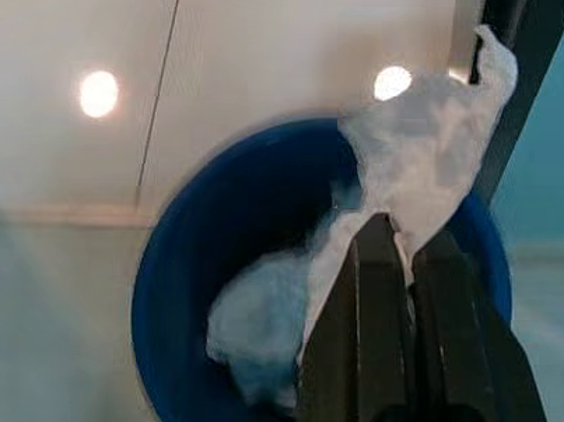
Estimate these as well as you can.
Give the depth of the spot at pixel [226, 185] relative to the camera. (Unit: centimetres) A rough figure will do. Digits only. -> 49
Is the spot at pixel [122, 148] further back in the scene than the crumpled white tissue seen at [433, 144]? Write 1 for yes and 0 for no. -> 1
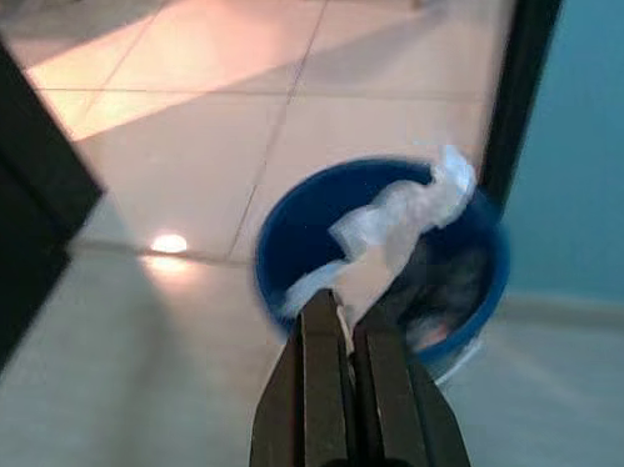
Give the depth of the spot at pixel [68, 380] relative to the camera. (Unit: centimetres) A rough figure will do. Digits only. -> 83
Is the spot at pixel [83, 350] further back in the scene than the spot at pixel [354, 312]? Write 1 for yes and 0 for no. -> 1
